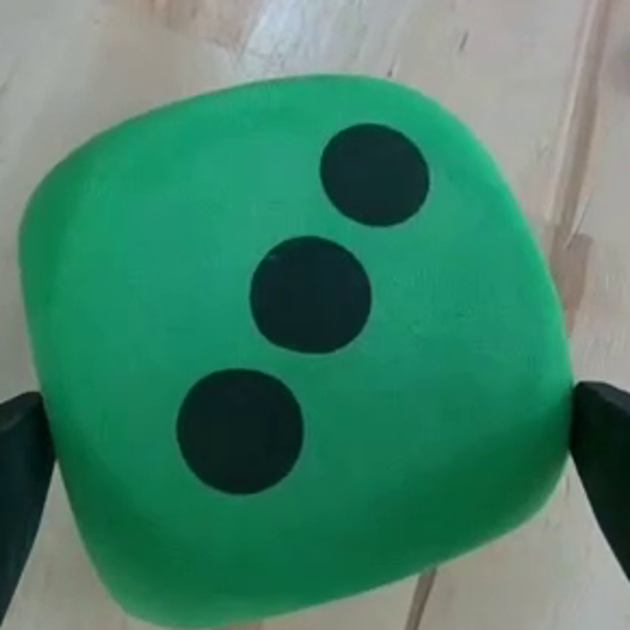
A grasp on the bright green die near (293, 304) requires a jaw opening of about 7.5cm.
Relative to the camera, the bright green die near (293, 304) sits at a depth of 10.0cm.
